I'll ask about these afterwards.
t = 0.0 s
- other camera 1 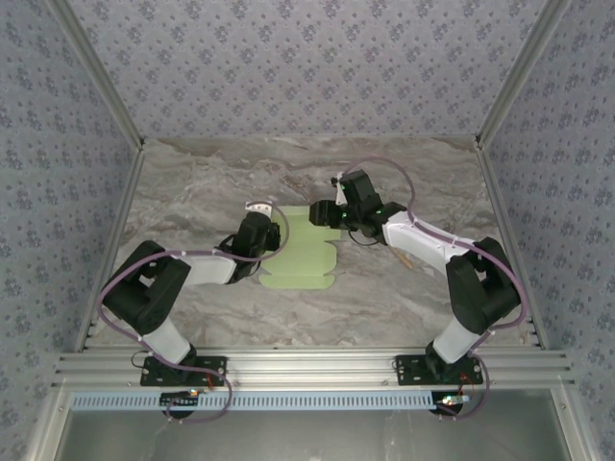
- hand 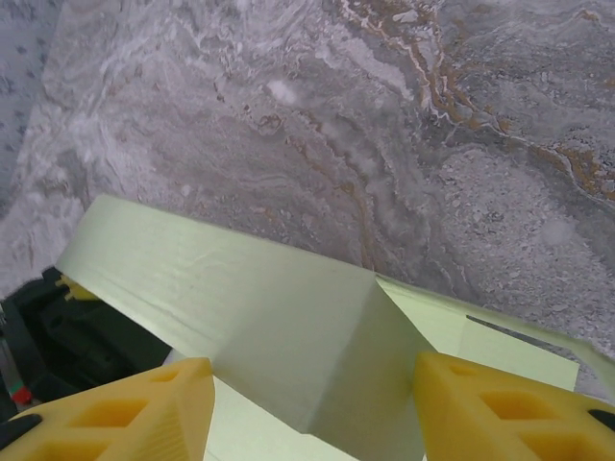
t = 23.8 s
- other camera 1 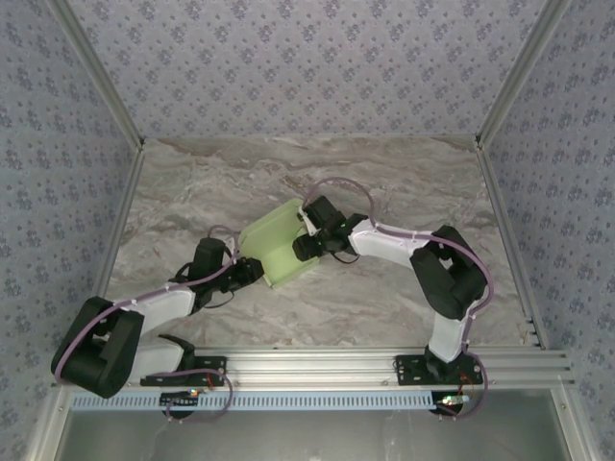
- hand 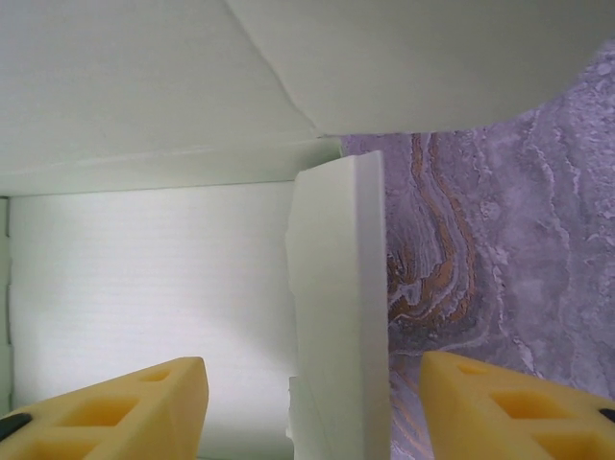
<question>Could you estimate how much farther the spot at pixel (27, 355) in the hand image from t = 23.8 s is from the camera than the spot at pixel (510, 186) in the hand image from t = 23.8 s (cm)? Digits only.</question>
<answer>3.2</answer>
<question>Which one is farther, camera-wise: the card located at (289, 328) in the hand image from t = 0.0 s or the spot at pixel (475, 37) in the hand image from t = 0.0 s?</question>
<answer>spot at pixel (475, 37) in the hand image from t = 0.0 s</answer>
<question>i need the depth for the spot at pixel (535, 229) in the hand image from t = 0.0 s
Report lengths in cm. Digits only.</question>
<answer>17.9</answer>
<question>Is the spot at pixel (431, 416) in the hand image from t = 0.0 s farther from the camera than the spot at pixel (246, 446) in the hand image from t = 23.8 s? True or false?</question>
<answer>False</answer>
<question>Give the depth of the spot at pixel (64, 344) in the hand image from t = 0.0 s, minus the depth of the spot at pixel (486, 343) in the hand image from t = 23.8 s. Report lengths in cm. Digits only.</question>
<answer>4.0</answer>
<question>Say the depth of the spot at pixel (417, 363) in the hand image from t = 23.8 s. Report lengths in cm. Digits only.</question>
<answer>12.7</answer>
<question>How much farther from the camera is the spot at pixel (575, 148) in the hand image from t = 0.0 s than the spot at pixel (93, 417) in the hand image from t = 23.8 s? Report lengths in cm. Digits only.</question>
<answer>10.4</answer>
